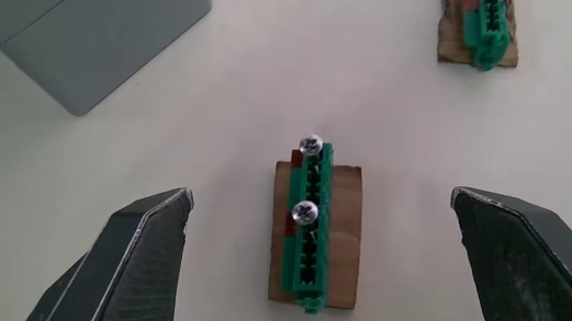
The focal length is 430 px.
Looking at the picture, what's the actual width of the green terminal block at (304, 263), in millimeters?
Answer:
12 mm
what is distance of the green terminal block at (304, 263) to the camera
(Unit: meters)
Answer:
0.112 m
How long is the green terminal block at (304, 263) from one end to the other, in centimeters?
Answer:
4.8 cm
